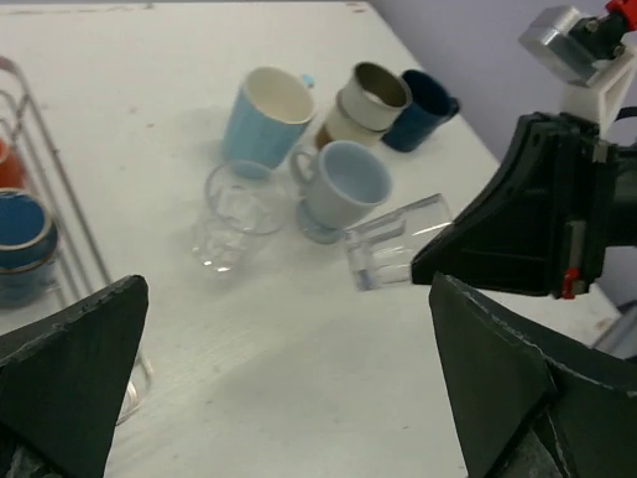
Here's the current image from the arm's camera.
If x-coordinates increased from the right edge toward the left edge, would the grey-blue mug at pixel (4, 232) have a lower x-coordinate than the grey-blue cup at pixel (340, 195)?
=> No.
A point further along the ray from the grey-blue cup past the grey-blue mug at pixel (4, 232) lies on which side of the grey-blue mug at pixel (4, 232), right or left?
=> Left.
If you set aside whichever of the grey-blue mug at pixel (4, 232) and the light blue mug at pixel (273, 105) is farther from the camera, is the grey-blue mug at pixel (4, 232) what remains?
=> Yes.
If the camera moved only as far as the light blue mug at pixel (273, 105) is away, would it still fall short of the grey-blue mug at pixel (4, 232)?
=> No.
